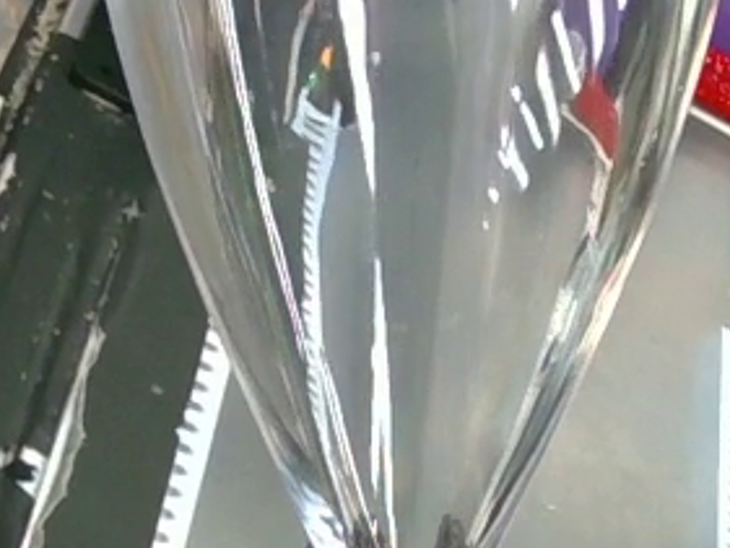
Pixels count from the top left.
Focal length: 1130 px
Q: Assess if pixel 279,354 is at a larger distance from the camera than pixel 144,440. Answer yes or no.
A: no
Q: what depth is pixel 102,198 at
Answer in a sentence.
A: In camera coordinates, pixel 102,198 has a depth of 0.549 m.
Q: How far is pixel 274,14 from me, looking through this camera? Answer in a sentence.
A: As far as I can tell, pixel 274,14 is 0.086 m from the camera.
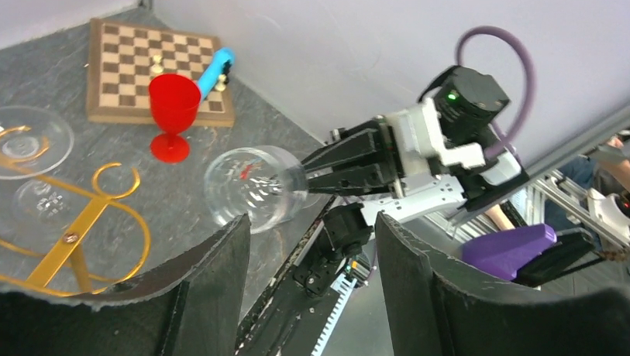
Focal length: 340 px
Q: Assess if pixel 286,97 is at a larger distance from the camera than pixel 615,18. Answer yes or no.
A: yes
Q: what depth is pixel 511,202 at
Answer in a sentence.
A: In camera coordinates, pixel 511,202 has a depth of 0.967 m.
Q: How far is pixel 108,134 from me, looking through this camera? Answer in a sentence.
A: As far as I can tell, pixel 108,134 is 0.656 m from the camera.
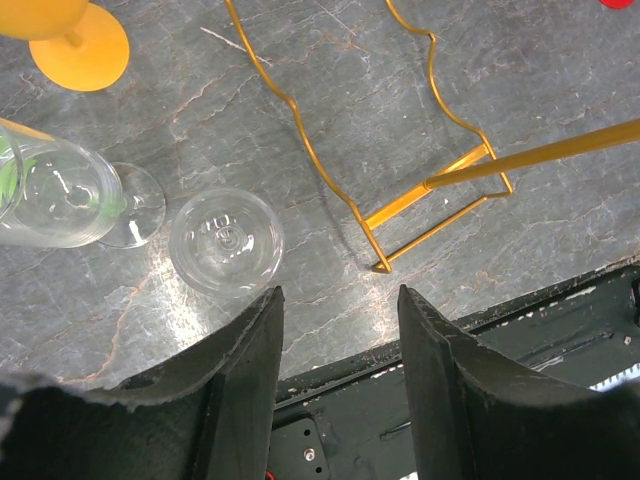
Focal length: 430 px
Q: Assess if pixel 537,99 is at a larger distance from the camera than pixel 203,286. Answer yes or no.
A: yes
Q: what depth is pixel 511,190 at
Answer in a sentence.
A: In camera coordinates, pixel 511,190 has a depth of 0.454 m.
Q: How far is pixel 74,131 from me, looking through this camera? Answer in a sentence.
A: As far as I can tell, pixel 74,131 is 0.377 m from the camera.
